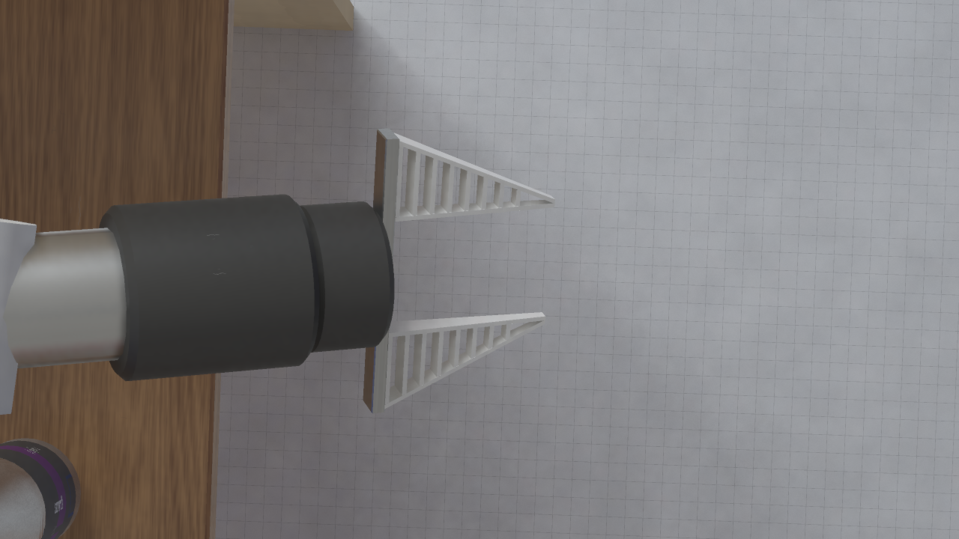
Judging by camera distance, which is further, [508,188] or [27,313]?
[508,188]

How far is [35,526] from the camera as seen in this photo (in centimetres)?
107.8

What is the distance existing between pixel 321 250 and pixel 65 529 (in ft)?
0.85

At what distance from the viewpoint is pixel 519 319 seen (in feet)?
3.50

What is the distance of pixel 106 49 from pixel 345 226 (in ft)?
0.77

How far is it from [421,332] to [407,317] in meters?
1.03

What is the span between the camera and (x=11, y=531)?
1061mm

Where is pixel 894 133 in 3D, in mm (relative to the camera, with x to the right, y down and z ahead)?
(347, -114, 2071)

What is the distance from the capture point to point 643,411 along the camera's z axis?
2.08m

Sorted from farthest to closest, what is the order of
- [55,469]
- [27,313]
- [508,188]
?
1. [508,188]
2. [55,469]
3. [27,313]

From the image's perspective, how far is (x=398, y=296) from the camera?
2.08 meters

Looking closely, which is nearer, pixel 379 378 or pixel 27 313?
pixel 27 313

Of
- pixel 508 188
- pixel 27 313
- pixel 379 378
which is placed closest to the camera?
pixel 27 313

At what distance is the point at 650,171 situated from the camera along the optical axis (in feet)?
6.80

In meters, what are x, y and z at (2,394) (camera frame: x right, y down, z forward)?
(-0.186, 0.049, 0.965)

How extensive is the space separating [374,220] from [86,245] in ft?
0.39

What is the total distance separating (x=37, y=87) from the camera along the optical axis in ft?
3.90

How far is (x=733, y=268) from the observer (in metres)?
2.07

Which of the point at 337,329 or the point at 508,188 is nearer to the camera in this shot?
the point at 337,329

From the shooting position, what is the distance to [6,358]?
96.4 cm

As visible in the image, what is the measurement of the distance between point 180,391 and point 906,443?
40.22 inches

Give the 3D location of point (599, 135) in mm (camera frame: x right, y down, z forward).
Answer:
(101, -112, 2072)

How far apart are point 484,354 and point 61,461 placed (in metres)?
0.23
